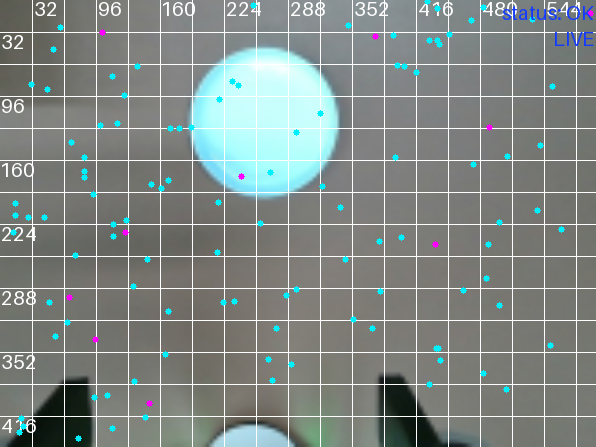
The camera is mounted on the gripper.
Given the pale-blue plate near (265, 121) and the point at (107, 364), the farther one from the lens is the point at (107, 364).
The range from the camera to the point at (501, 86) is 631 millimetres.
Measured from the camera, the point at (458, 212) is 680 millimetres away.
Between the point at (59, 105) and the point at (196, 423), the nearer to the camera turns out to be the point at (59, 105).
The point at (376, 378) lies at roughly 753 millimetres from the camera.
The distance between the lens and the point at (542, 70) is 628 millimetres.
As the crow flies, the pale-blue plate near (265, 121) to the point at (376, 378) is 418 millimetres.
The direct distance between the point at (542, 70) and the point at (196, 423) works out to 699 millimetres.
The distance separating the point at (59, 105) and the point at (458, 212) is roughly 545 millimetres.
